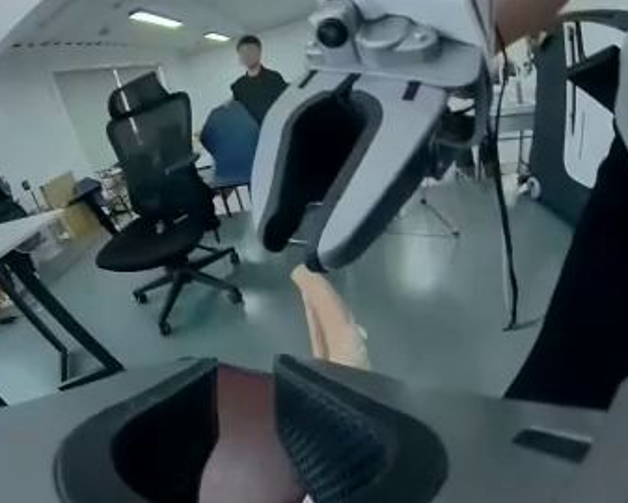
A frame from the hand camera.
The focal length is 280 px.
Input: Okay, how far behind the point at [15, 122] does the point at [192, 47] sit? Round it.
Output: 2.5m.
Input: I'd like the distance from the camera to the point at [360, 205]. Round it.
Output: 0.1m.
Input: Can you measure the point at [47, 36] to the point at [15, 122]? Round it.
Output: 1.3m.
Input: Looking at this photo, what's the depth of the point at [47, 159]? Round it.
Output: 2.5m.
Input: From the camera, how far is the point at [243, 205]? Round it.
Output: 2.5m.
